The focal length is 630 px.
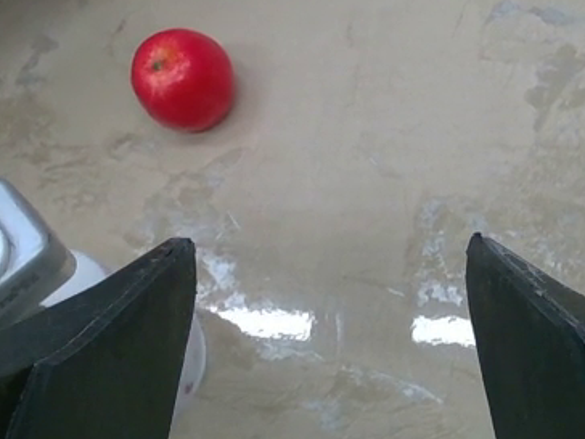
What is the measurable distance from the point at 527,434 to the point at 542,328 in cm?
2.1

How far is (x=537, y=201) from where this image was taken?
42.1cm

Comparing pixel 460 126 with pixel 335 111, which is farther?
pixel 335 111

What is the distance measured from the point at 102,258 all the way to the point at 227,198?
0.11m

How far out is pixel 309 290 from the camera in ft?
1.48

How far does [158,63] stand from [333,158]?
14.7cm

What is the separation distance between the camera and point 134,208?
0.52 metres

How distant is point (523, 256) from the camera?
41.3 centimetres

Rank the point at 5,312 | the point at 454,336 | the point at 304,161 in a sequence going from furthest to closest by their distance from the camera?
1. the point at 304,161
2. the point at 454,336
3. the point at 5,312

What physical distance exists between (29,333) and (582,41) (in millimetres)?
461

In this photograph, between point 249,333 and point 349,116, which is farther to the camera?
point 349,116

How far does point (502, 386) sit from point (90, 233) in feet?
1.48

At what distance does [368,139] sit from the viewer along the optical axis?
47.4 cm

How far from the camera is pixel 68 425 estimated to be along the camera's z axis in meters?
0.08

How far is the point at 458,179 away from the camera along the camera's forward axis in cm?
44.3

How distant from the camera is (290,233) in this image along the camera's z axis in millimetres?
468

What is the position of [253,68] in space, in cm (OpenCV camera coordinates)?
(-3.3, -12.7, 52.7)

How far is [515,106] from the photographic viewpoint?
447 mm

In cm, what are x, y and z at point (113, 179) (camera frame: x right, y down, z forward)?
(-14.7, -3.4, 53.1)

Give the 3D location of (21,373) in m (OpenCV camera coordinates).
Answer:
(-0.030, 0.017, 0.074)

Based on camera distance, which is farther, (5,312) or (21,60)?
(21,60)

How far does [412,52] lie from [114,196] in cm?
26.7

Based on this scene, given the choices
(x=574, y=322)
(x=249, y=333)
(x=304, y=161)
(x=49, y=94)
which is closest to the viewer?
(x=574, y=322)
